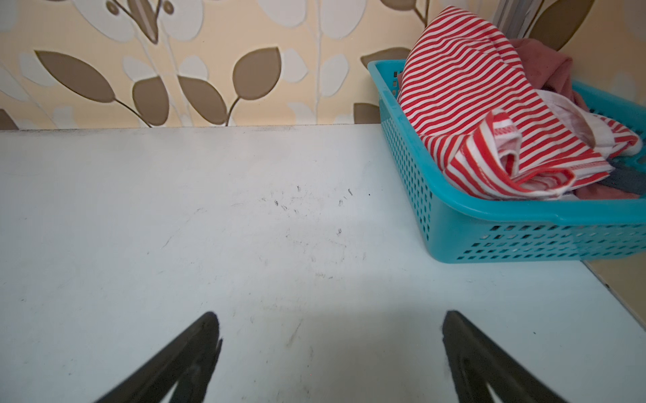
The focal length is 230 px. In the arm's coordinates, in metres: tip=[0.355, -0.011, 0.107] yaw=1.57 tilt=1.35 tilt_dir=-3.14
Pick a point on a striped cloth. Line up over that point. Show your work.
Striped cloth: pixel (503, 148)
Spot straight below the gripper: (326, 389)
Gap right in the picture ≈ 0.109 m
Gap up in the picture ≈ 0.086 m
Picture right, in the arm's axes = (cos(yaw), sin(yaw)) = (cos(1.57), sin(1.57)) = (0.001, 1.000)
Picture up, in the arm's axes = (-sin(yaw), cos(yaw)) = (-1.000, 0.001)
Move = gap right × picture right + gap up × picture up = 0.109 × (0.001, 1.000) + 0.086 × (-1.000, 0.001) = (-0.086, 0.109) m
New position = tip + move = (0.355, -0.011) + (-0.086, 0.109) = (0.269, 0.098) m
Distance to move = √((-0.086)² + 0.109²) = 0.139 m
Lined up to begin with (within 0.02 m)? 0.139 ≥ 0.02, so no
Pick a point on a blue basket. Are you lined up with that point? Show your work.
Blue basket: pixel (474, 230)
Spot straight below the gripper: (326, 389)
Gap right in the picture ≈ 0.111 m
Gap up in the picture ≈ 0.075 m
Picture right, in the arm's axes = (cos(yaw), sin(yaw)) = (cos(1.57), sin(1.57)) = (0.001, 1.000)
Picture up, in the arm's axes = (-sin(yaw), cos(yaw)) = (-1.000, 0.001)
Move = gap right × picture right + gap up × picture up = 0.111 × (0.001, 1.000) + 0.075 × (-1.000, 0.001) = (-0.075, 0.111) m
New position = tip + move = (0.355, -0.011) + (-0.075, 0.111) = (0.280, 0.100) m
Distance to move = √((-0.075)² + 0.111²) = 0.134 m
Lined up (within 0.02 m)? 0.134 ≥ 0.02, so no
